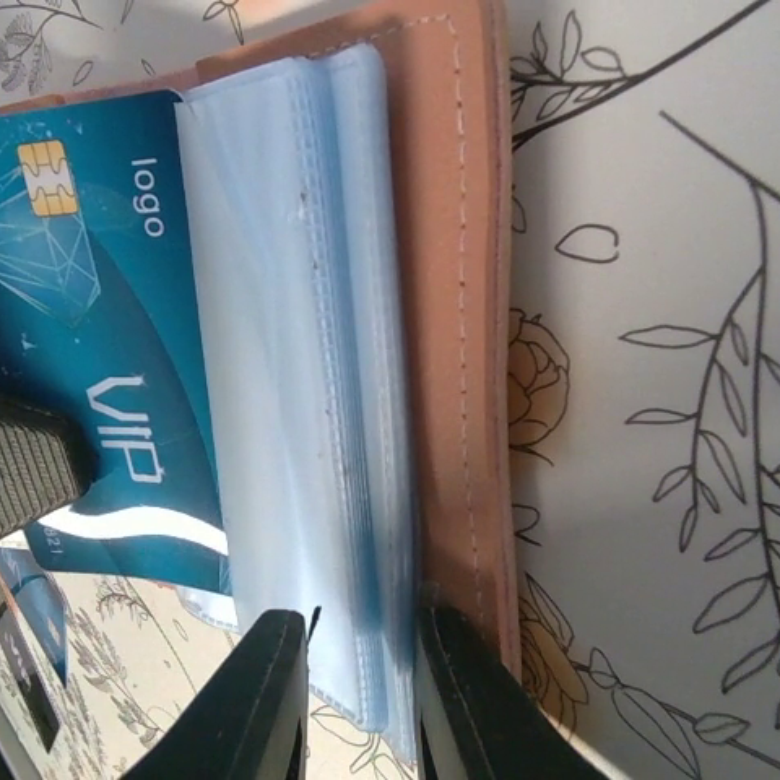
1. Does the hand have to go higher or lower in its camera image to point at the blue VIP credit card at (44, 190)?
Up
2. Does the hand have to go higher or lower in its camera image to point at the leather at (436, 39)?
Up
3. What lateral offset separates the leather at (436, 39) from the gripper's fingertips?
0.6 cm to the right
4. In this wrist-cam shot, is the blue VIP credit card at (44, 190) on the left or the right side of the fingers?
Left
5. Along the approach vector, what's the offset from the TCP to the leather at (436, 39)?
Approx. 0.9 cm
